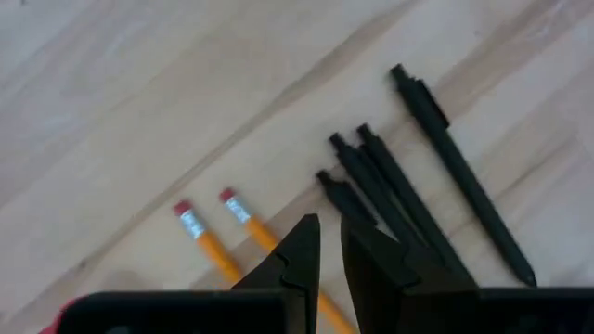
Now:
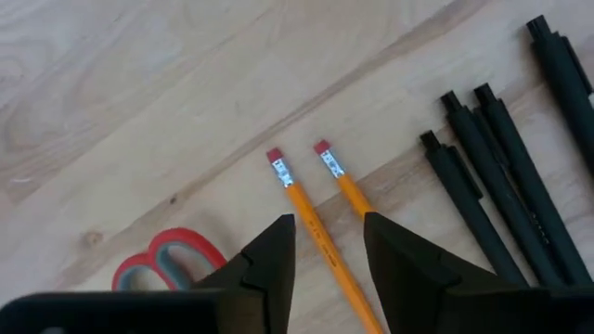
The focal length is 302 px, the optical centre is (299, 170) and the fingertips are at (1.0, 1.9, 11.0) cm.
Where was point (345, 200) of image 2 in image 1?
[256, 243]
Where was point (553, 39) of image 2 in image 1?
[412, 82]
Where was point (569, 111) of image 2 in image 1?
[436, 141]
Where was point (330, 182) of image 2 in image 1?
[239, 227]
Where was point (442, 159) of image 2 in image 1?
[339, 193]
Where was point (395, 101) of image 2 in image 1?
[290, 145]
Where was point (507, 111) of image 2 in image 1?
[386, 146]
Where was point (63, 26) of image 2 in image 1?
out of view
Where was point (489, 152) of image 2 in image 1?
[377, 184]
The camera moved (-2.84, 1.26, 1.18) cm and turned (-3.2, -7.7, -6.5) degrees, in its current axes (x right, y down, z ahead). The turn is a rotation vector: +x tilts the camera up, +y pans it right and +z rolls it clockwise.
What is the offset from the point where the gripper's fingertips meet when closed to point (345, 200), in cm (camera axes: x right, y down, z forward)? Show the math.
Match in image 1: (256, 243)
Lens distortion: small
Without the rotation = (256, 243) rotated by (3.2, 7.7, 6.5) degrees = (290, 222)
Disparity in x = 290 − 345 = -55 px
Pixels from centre = 290 − 299 = -9 px
Depth = (focal length × move right − pixels from centre × move ahead) / disparity = (302 × (-2.84) − (-9) × 1.18) / (-55) = (-857.68 − (-10.62)) / (-55) = -847.06 / (-55) = 15.4 cm
Right of the camera = (x − centre x) × depth / focal length = (345 − 299) × 15.4 / 302 = 2.3 cm
Down from the camera = (y − centre y) × depth / focal length = (200 − 170) × 15.4 / 302 = 1.5 cm
From the fingertips = (right, down, depth) − fingertips = (2.3, 1.5, 15.4) − (1.0, 1.9, 11.0) = (1.3, -0.4, 4.4) cm
Between the fingers? no
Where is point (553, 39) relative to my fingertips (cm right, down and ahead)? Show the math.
Match in image 1: (412, 82)
Lens distortion: small
Without the rotation = (412, 82) rotated by (3.2, 7.7, 6.5) degrees = (475, 74)
Disparity in x = 475 − 553 = -78 px
Pixels from centre = 475 − 299 = 176 px
Depth = (focal length × move right − pixels from centre × move ahead) / disparity = (302 × (-2.84) − 176 × 1.18) / (-78) = (-857.68 − 207.68) / (-78) = -1065.36 / (-78) = 13.7 cm
Right of the camera ≈ 11.7 cm
Down from the camera ≈ -6.0 cm
From the fingertips = (right, down, depth) − fingertips = (11.7, -6.0, 13.7) − (1.0, 1.9, 11.0) = (10.7, -7.9, 2.7) cm
Between the fingers? no
